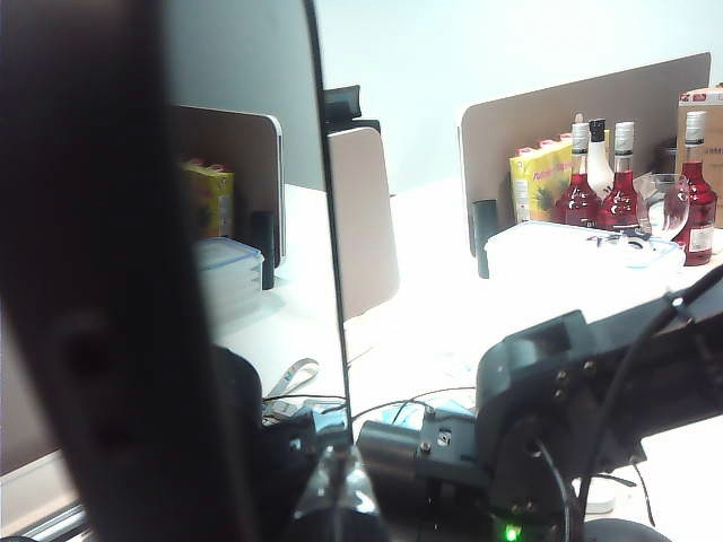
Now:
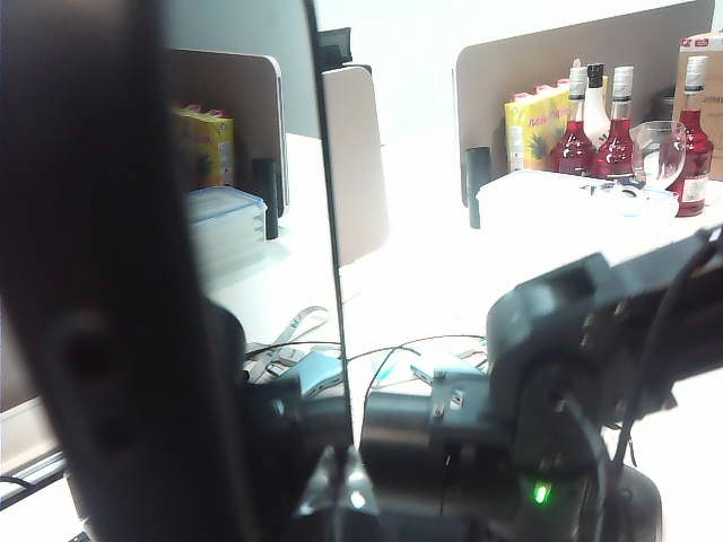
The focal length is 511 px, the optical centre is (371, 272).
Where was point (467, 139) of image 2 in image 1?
[473, 192]
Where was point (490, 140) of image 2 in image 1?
[496, 193]
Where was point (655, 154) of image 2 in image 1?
[660, 204]
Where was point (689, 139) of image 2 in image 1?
[693, 190]
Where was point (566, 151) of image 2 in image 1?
[571, 203]
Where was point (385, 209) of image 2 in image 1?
[394, 260]
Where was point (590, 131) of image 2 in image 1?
[594, 183]
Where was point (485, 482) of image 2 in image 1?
moved
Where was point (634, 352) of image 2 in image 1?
moved
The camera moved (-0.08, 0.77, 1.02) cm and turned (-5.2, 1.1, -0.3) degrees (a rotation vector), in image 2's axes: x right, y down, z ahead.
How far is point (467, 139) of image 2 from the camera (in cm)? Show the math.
Same point in image 1: (473, 192)
Lens distortion: small
With the camera's turn undone = (473, 192) rotated by (5.2, -1.1, 0.3) degrees = (465, 145)
Shift in y = 145 - 139 = 6 px, too small to triangulate
Estimated depth: about 104.3 cm
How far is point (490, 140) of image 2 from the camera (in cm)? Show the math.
Same point in image 1: (496, 193)
Lens distortion: small
With the camera's turn undone = (496, 193) rotated by (5.2, -1.1, 0.3) degrees = (488, 146)
Shift in y = 146 - 140 = 6 px, too small to triangulate
Estimated depth: about 108.4 cm
